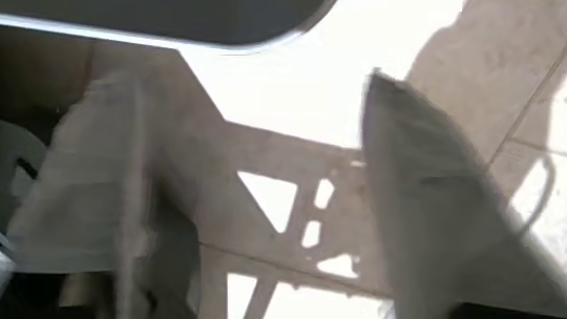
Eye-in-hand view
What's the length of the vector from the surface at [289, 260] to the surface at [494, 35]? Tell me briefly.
Between the surface at [289, 260] and the surface at [494, 35], the distance is 259 millimeters.
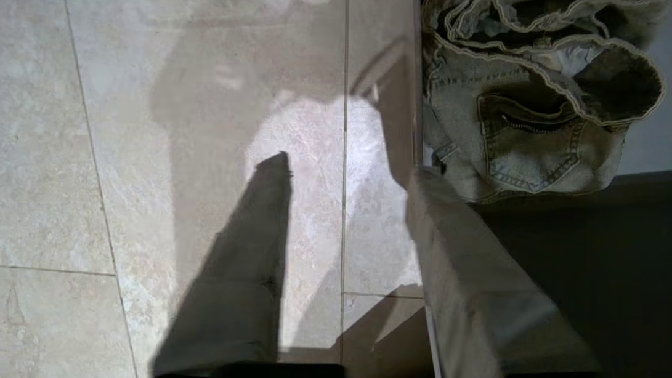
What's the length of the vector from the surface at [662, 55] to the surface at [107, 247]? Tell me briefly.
Between the surface at [662, 55] and the surface at [107, 247], the distance is 744 millimeters.
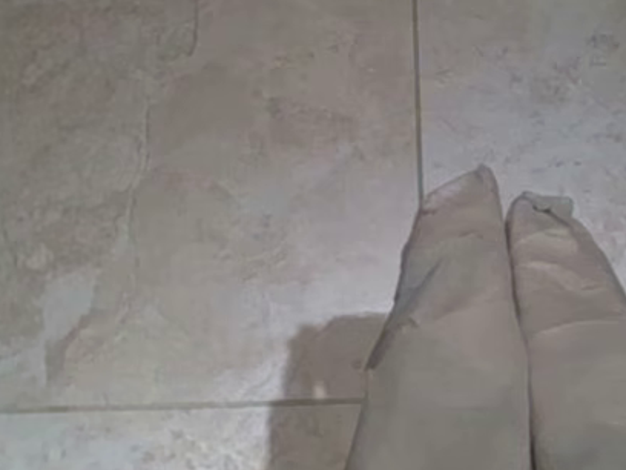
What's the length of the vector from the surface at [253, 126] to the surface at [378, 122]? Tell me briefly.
Between the surface at [253, 126] and the surface at [378, 122], the distance is 95 millimeters.
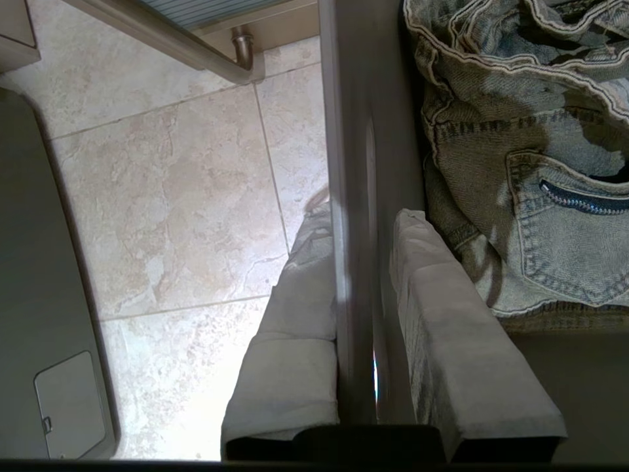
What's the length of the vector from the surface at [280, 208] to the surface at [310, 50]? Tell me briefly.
Between the surface at [280, 208] and the surface at [310, 50], the distance is 258 millimeters.
